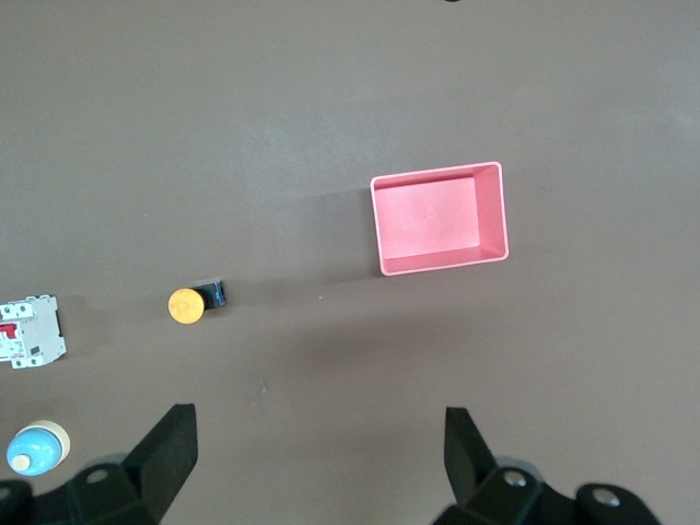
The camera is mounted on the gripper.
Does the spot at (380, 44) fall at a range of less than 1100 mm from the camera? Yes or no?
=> Yes.
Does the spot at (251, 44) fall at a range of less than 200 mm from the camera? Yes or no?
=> No.
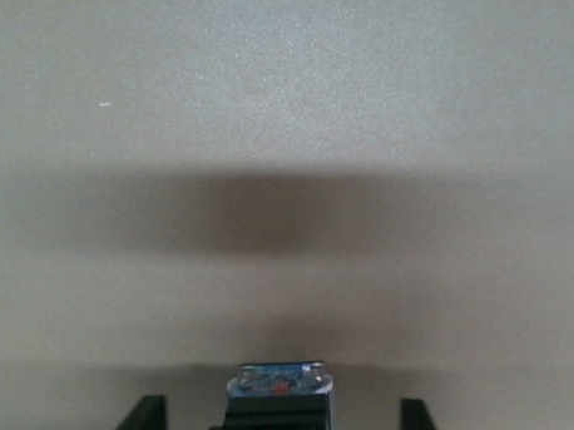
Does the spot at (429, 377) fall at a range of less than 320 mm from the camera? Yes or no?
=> Yes.
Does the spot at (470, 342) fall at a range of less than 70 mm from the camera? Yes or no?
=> No.
